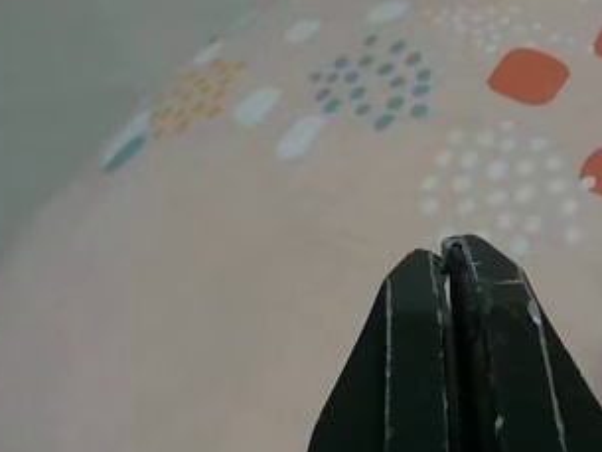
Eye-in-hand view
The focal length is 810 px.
Now determine: pixel (516, 447) or pixel (431, 291), which is farther from the camera?
Answer: Pixel (431, 291)
What distance separates pixel (204, 304) from the camera?
Answer: 31.5 cm
What's the z-distance of pixel (174, 216) from the camera?
Answer: 34.9 cm
Camera-to-pixel (204, 362) range?
Answer: 30.0 cm
